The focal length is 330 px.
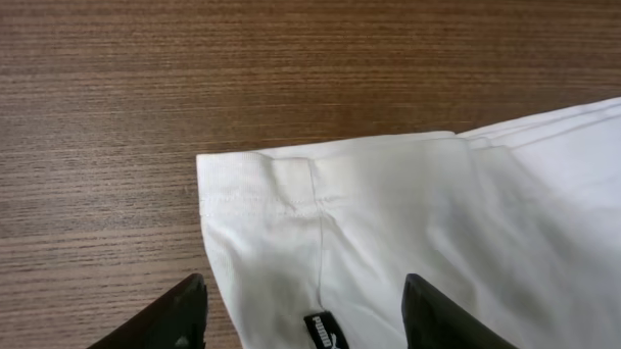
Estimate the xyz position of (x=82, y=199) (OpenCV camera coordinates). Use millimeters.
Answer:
(-95, 10, 136)

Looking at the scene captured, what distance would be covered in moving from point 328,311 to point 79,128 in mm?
131

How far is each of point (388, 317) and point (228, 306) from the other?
6.6cm

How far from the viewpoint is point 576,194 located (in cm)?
15.3

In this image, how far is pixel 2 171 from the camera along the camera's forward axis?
0.444 feet

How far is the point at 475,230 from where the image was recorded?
0.481ft

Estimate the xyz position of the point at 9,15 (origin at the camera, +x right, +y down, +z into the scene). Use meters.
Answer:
(-0.134, -0.071, 0.145)

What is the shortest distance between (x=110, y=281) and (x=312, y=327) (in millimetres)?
84

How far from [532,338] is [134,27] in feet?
0.732

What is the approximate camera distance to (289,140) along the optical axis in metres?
0.146

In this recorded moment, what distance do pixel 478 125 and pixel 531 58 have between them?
0.150 ft

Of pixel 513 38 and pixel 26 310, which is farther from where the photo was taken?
pixel 513 38

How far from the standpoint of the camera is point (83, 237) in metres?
0.134

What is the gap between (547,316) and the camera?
0.471 feet

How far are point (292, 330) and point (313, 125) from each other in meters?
0.087

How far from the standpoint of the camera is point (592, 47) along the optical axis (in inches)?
6.49

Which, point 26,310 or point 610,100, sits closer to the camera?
point 26,310

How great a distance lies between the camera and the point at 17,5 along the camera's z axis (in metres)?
0.146

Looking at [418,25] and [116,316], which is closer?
[116,316]

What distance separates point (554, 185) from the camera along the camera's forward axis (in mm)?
153

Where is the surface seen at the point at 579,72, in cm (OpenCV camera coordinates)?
(13.2, -5.0, 16.2)
